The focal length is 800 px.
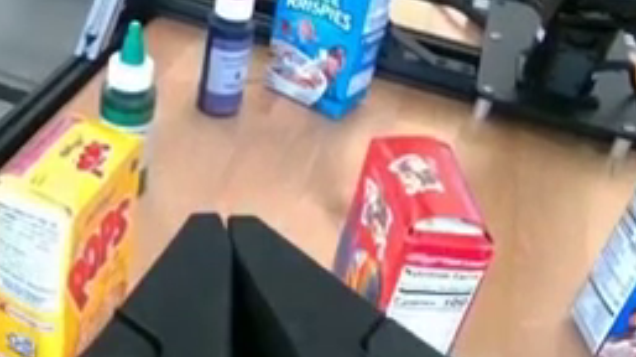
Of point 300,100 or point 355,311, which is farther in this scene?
point 300,100

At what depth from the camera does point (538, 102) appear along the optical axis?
688mm

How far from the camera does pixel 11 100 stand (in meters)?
1.95

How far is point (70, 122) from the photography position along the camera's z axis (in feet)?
1.19

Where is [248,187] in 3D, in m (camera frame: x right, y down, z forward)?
(-0.049, 0.005, 0.555)

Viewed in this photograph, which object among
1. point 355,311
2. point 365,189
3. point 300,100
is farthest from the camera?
point 300,100

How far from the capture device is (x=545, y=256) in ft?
1.86

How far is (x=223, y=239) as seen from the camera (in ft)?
0.32

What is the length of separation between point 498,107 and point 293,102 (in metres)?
0.18

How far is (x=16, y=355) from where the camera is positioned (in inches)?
14.36

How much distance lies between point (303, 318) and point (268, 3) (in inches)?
27.07

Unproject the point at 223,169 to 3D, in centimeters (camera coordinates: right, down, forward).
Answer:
(-6.7, -0.6, 56.5)

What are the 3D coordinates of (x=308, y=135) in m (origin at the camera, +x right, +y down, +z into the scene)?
(-0.010, -0.034, 0.622)

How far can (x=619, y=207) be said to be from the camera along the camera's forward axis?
0.63 metres

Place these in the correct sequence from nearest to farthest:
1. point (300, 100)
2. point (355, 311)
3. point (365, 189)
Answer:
point (355, 311) → point (365, 189) → point (300, 100)

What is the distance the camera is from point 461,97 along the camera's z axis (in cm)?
70.8

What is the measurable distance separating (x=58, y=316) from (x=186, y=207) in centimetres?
18.9

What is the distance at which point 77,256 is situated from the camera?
34.1cm

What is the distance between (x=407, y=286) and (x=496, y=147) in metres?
0.31

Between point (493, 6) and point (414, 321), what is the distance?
1.677ft
